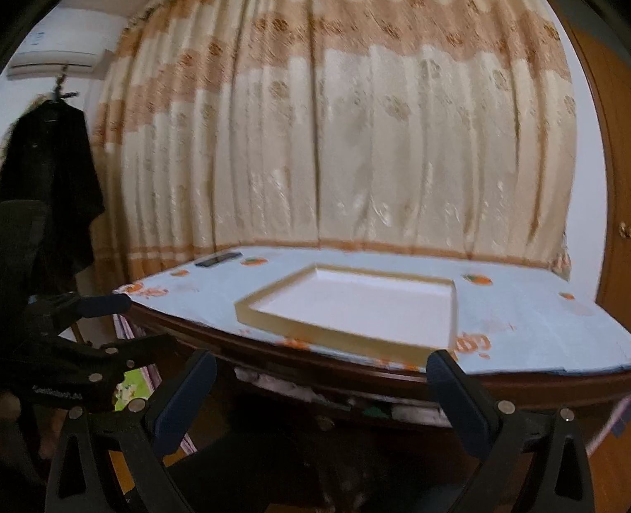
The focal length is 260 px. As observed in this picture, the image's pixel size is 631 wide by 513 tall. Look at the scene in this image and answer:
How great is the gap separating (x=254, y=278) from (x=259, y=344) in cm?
28.3

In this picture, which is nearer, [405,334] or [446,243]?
[405,334]

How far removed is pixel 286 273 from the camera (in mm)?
612

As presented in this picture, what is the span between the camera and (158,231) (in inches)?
41.72

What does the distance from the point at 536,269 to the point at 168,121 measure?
5.120 ft

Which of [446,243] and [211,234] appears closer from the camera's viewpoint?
[446,243]

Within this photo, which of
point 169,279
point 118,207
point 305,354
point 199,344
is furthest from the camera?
point 118,207

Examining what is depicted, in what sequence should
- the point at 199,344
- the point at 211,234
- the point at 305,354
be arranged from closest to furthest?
the point at 305,354
the point at 199,344
the point at 211,234

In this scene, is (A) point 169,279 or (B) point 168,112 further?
(B) point 168,112

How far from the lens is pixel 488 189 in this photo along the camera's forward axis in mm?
615

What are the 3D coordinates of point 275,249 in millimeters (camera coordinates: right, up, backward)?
(-142, 26, -907)

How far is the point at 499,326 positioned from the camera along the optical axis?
12.00 inches

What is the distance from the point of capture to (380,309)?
1.312ft

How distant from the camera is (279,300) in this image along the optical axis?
44.7 centimetres

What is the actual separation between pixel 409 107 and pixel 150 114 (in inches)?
47.48

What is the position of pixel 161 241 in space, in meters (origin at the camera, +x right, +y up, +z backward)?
(-0.735, 0.083, -1.065)

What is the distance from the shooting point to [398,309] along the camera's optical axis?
397mm

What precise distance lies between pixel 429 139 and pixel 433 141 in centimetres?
1.6

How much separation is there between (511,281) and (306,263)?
21.68 inches

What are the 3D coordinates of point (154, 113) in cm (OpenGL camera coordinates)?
(-79.3, 73.1, -93.2)

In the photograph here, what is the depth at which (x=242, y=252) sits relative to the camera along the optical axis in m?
0.885

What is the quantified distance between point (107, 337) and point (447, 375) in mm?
1852

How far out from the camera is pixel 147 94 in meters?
0.938
